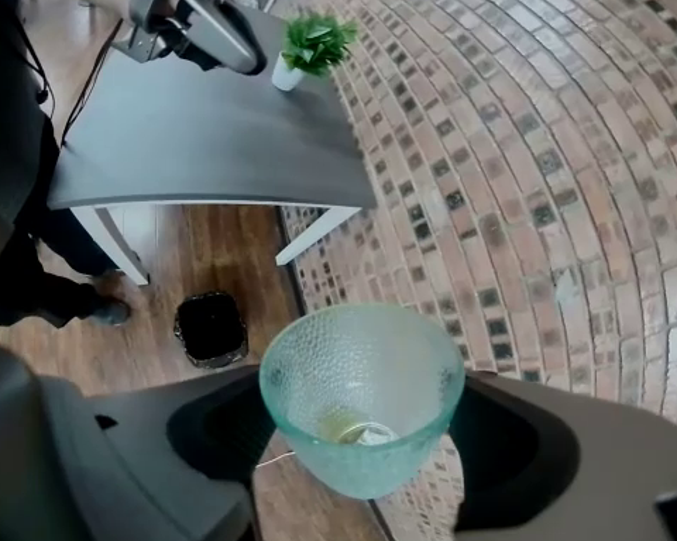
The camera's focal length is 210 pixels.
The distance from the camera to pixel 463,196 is forty-five centimetres.
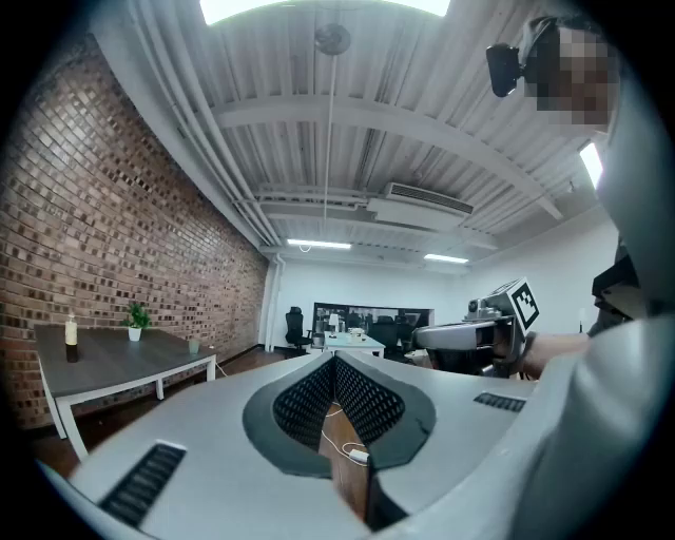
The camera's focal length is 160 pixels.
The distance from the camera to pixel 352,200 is two hundred six centimetres.
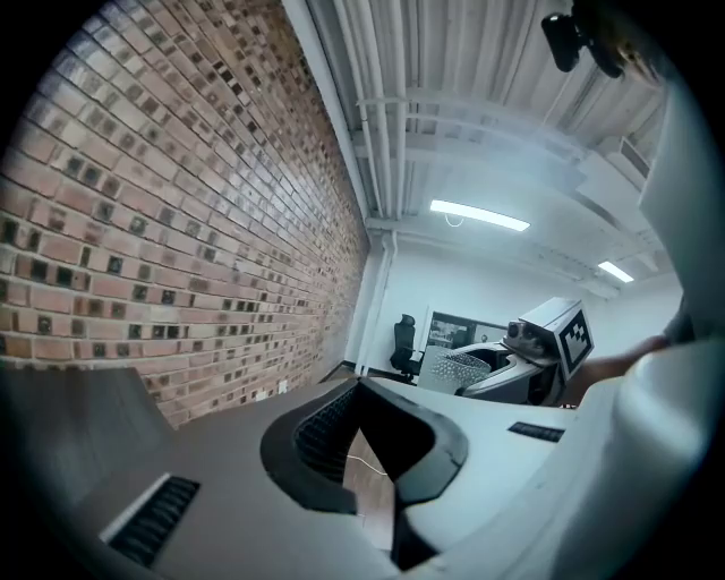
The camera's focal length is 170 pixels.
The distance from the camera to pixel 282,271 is ninety-six centimetres.
